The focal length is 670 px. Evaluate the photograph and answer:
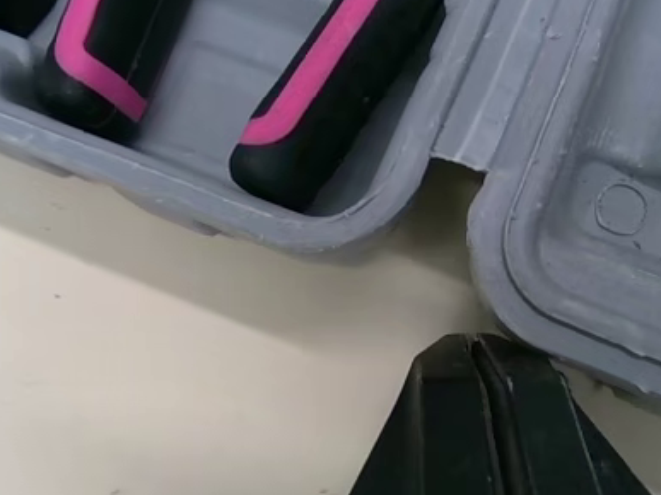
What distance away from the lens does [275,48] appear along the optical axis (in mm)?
108

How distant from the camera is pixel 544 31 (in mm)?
90

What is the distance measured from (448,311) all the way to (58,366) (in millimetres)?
59

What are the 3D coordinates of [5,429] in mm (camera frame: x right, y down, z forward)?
(-48, 27, 105)

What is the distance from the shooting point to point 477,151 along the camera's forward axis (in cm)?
8.6

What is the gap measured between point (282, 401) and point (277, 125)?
0.040 m

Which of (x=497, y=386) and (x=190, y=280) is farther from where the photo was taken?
(x=190, y=280)

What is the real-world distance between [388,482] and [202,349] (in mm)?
45

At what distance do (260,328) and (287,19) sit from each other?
0.048 m

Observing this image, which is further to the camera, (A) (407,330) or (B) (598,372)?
(A) (407,330)

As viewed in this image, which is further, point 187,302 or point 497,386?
point 187,302

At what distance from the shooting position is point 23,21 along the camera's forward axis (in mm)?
113

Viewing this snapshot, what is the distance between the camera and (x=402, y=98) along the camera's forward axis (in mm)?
97

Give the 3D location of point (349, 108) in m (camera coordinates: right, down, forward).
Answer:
(0.003, -0.018, 0.090)

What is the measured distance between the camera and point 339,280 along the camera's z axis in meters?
0.101

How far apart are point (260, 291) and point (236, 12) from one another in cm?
4.4

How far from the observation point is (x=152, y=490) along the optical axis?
0.326 ft

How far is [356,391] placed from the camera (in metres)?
0.097

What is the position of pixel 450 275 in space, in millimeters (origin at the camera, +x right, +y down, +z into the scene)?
(18, 4, 100)

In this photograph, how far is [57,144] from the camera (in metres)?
0.092
